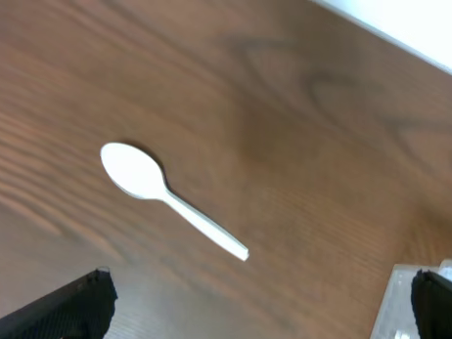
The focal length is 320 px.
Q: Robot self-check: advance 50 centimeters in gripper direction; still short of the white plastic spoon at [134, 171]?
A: No.
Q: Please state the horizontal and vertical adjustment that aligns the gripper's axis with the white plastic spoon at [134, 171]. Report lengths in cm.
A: Move the gripper 12.2 centimeters left and 6.0 centimeters down.
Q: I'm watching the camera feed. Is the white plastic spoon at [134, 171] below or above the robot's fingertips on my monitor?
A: The white plastic spoon at [134, 171] appears above the robot's fingertips in the picture.
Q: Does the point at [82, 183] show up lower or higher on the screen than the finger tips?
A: The point at [82, 183] is higher in the picture.
